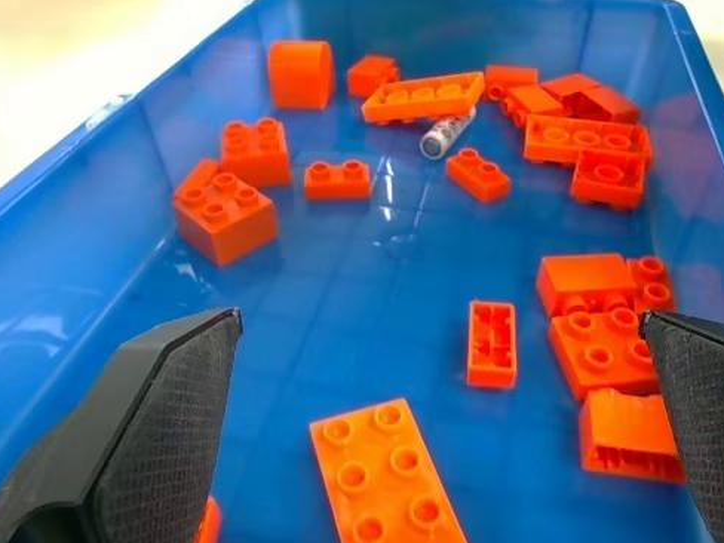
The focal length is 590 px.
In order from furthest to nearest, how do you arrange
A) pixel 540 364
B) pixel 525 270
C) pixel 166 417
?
pixel 525 270, pixel 540 364, pixel 166 417

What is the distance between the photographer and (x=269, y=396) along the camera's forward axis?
0.636 feet

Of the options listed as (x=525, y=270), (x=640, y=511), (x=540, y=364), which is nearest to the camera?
(x=640, y=511)

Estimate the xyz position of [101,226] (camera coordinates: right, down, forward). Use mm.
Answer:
(-96, -17, 219)

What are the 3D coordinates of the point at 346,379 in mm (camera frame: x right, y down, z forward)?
(-5, 36, 198)

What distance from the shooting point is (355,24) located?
358mm

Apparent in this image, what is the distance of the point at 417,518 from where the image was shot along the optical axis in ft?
0.480

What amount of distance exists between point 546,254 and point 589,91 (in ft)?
0.439

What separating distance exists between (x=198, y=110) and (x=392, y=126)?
4.15 inches

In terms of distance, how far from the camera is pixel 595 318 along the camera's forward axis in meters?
0.200

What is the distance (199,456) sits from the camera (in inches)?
3.21

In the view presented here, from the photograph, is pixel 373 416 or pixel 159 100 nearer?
pixel 373 416

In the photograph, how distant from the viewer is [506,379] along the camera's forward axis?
183 mm

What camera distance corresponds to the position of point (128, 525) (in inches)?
2.46

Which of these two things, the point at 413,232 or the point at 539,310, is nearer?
the point at 539,310

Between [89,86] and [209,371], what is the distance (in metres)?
0.352

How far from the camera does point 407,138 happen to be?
12.35 inches

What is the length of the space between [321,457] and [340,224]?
121 millimetres

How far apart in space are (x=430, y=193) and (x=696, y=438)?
0.203 m

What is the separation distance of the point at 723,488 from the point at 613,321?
124 millimetres

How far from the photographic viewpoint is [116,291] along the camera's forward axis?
0.228 m

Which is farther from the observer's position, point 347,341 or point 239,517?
point 347,341

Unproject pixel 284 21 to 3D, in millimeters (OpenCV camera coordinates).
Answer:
(-46, -149, 352)
